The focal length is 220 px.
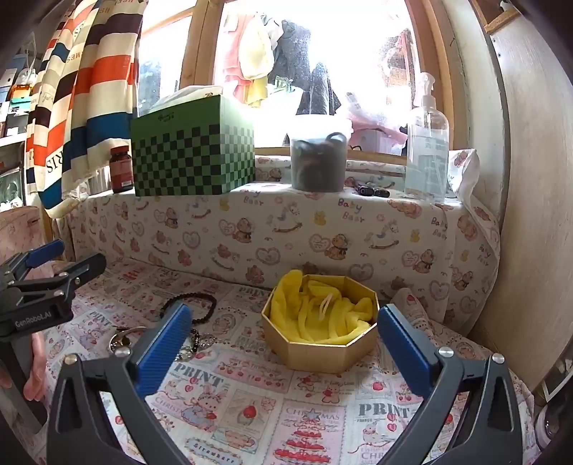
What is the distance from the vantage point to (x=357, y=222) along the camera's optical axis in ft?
0.877

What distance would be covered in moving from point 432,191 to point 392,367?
0.814ft

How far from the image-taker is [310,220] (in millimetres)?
280

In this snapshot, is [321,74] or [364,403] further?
[321,74]

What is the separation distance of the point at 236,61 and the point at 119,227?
2.070 feet

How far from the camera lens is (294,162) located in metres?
0.293

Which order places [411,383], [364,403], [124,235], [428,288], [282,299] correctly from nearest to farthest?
[411,383] → [364,403] → [282,299] → [428,288] → [124,235]

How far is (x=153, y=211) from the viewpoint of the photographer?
327 mm

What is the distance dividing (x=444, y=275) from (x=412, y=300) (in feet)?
0.210

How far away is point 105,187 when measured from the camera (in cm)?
43.0

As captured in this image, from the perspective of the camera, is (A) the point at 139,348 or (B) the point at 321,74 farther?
(B) the point at 321,74

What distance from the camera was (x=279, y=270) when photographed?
0.317 m

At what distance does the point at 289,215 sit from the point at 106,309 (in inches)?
11.72

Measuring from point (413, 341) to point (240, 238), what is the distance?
0.270m

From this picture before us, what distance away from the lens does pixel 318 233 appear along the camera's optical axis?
285 millimetres

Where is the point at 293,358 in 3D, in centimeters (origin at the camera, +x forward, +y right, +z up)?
(17.8, 0.8, -10.5)

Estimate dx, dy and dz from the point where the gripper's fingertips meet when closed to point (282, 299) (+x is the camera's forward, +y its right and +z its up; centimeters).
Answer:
(10.8, -0.4, -2.8)

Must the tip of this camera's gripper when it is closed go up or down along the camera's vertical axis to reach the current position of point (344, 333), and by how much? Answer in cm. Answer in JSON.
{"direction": "down", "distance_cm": 5.6}

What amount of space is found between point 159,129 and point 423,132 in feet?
1.248

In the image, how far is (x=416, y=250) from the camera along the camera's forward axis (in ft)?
0.862

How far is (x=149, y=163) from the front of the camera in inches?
10.63

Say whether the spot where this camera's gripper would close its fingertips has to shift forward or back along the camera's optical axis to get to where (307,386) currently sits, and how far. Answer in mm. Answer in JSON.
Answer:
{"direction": "forward", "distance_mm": 35}

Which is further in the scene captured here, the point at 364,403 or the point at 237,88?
the point at 237,88

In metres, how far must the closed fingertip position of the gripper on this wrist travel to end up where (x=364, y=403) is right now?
0.118

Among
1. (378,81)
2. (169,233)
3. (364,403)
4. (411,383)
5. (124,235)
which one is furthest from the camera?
(378,81)

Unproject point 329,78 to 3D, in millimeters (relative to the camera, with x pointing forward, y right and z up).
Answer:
(606, 157, 576)

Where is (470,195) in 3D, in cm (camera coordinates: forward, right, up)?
(21.9, 25.9, 6.5)
